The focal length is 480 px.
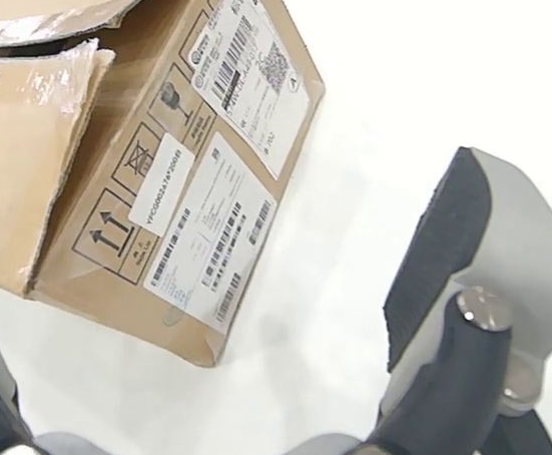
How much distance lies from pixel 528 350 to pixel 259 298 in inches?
10.17

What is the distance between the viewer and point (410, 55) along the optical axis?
36.3cm

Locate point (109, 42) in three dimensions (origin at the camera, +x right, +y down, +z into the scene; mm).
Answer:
(-94, -99, 250)

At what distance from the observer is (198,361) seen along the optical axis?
32.1 cm

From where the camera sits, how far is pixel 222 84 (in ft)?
0.903

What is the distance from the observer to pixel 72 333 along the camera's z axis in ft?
1.301

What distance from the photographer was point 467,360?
7.7 centimetres

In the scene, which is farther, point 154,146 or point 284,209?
point 284,209

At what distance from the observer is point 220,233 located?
0.306 meters

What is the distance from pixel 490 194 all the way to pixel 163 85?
0.610ft

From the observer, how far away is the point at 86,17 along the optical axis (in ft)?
0.752

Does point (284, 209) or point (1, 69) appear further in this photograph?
point (284, 209)

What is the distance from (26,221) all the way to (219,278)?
135mm

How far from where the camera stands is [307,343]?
0.317m

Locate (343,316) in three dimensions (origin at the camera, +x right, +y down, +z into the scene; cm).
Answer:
(3.9, 5.5, 31.4)

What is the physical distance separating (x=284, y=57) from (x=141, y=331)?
7.68 inches

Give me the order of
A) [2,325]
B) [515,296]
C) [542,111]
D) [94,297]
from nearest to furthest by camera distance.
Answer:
[515,296] < [94,297] < [542,111] < [2,325]

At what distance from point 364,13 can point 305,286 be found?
23.6 centimetres

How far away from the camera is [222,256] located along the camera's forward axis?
313mm

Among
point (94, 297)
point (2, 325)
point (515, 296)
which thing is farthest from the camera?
point (2, 325)

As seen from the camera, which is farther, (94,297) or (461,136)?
(461,136)

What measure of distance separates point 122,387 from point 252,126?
8.10 inches

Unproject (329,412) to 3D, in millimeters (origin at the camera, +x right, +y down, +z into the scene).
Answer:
(28, 104, 298)
